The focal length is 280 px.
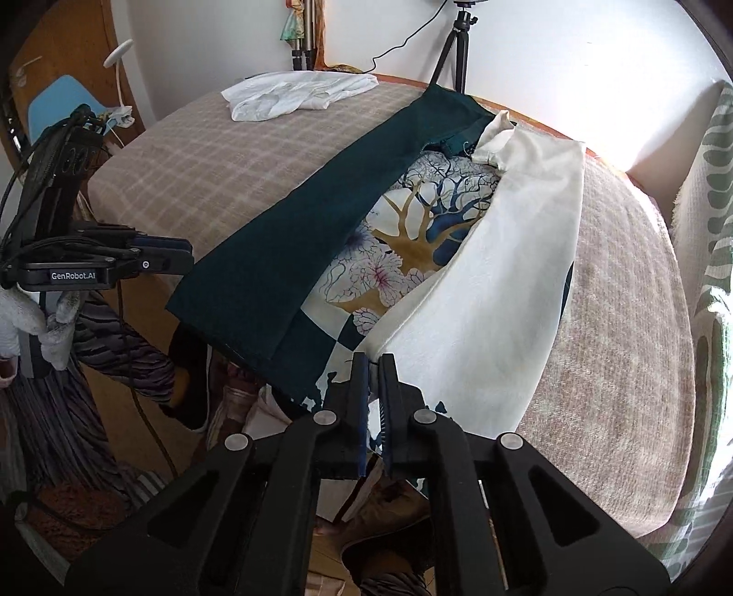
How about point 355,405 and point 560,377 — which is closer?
point 355,405

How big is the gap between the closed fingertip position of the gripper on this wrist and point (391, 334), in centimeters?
3.0

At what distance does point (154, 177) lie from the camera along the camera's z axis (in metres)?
0.321

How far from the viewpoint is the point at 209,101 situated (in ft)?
1.790

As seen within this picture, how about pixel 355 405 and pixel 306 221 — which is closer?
pixel 355 405

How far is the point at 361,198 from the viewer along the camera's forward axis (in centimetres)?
25.0

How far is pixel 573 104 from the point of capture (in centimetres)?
38.1

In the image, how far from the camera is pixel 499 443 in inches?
2.48

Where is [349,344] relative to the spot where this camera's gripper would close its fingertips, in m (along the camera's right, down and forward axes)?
(-0.013, 0.000, 0.052)

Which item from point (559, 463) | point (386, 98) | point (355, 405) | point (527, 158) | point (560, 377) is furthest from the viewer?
point (386, 98)

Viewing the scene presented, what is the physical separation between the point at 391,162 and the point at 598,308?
25.9 centimetres

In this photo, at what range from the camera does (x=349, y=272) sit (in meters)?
0.212

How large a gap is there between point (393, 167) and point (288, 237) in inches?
5.38

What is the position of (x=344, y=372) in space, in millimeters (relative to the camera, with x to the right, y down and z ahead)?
(-15, 52, 170)

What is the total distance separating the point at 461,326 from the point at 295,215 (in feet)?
0.545

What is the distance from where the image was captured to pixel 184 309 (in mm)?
183

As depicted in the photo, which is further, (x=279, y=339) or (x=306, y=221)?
(x=306, y=221)

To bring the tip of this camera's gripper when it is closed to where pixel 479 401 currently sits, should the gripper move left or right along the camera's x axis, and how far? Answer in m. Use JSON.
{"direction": "right", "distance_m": 0.070}

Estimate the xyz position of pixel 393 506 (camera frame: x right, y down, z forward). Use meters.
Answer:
(0.045, 0.380, 0.383)

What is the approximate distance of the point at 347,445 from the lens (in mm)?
69

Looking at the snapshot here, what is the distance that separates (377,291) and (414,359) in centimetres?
6.3

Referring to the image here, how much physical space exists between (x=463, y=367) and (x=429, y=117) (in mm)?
370

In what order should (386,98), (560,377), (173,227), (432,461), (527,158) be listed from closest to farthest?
(432,461) → (560,377) → (173,227) → (527,158) → (386,98)

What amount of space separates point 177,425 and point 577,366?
2.206 ft

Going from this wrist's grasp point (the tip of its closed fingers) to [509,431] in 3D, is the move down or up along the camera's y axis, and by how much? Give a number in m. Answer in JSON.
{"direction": "down", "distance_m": 0.054}

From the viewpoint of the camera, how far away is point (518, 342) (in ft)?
0.588

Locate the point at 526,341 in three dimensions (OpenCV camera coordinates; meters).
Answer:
(0.115, 0.038, 0.179)
